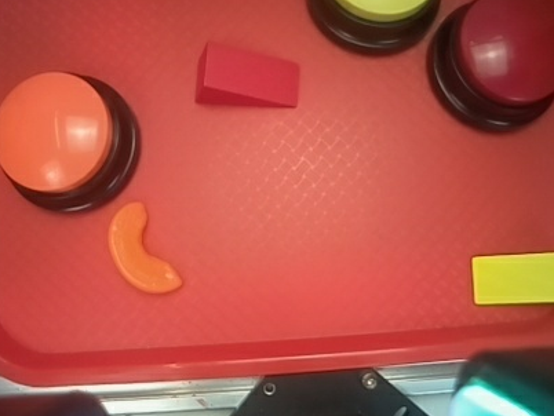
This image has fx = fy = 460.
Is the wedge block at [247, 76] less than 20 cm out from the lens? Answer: No.
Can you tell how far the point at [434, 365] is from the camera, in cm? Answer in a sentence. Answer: From the viewpoint of this photo, the point at [434, 365] is 27.3 cm away.
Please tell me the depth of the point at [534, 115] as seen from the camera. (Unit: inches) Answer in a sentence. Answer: In this image, the depth of the point at [534, 115] is roughly 11.1 in.
